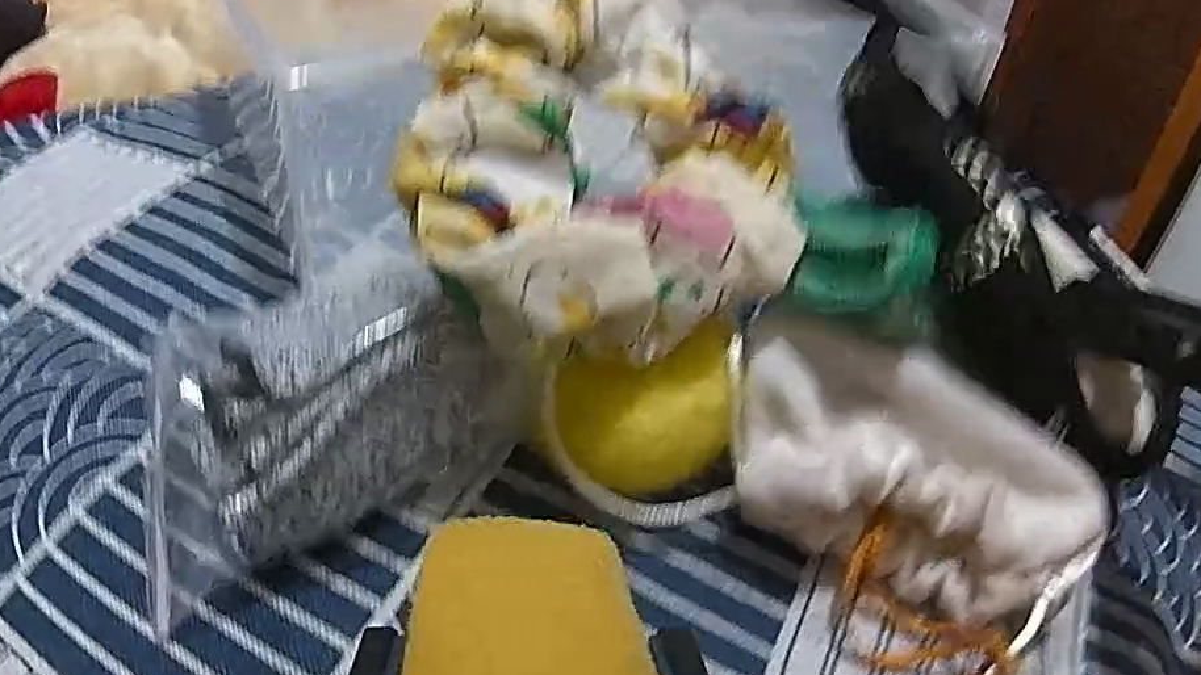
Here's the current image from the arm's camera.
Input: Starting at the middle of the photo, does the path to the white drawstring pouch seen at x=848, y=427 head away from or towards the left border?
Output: away from
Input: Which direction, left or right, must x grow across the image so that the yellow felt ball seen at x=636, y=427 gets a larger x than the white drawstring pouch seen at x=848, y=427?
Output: left
